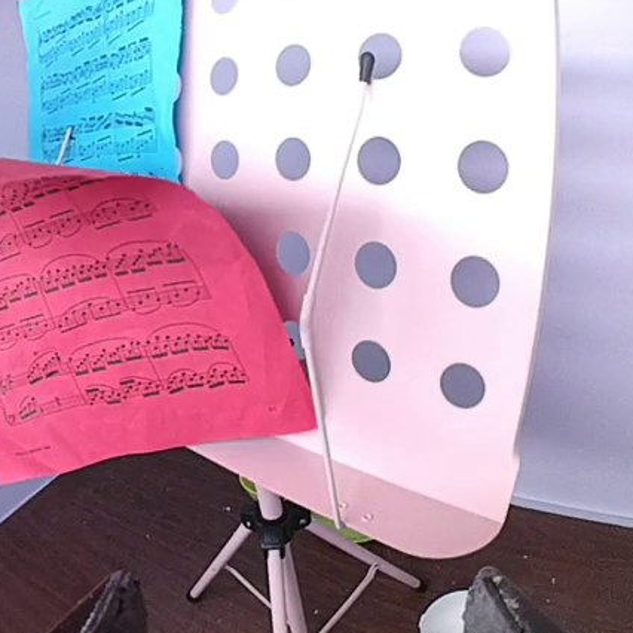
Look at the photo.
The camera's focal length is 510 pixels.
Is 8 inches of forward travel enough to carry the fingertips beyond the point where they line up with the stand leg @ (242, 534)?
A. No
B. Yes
A
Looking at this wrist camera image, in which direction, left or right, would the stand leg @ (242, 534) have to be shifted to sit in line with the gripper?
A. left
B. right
B
